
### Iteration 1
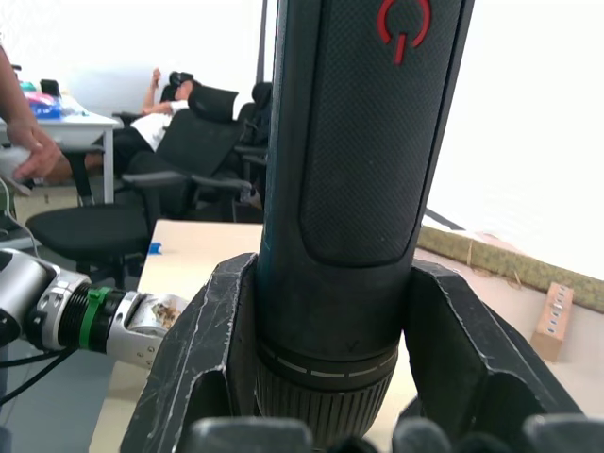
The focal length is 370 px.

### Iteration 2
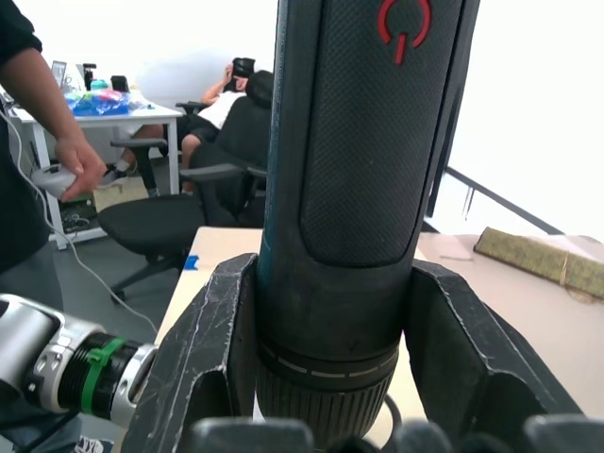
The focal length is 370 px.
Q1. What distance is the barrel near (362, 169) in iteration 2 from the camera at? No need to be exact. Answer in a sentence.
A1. In camera coordinates, the barrel near (362, 169) in iteration 2 has a depth of 66 mm.

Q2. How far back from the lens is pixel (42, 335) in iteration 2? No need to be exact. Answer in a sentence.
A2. The camera sees pixel (42, 335) in iteration 2 at a depth of 273 mm.

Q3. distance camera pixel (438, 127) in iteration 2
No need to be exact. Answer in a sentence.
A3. Pixel (438, 127) in iteration 2 has a depth from the camera of 68 mm.

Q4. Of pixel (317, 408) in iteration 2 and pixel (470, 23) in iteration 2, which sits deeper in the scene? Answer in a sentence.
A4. Depth comparison of pixel (317, 408) in iteration 2 and pixel (470, 23) in iteration 2: the farther is pixel (317, 408) in iteration 2.

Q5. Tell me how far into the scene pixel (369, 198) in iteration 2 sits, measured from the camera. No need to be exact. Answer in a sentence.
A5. The z-distance from the camera to pixel (369, 198) in iteration 2 is 68 mm.

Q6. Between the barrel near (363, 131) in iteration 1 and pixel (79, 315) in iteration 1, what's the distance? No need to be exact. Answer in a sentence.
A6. From the barrel near (363, 131) in iteration 1 to pixel (79, 315) in iteration 1 it is 345 mm.

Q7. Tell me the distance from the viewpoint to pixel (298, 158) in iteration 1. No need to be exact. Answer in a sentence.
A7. The image puts pixel (298, 158) in iteration 1 at a depth of 67 mm.

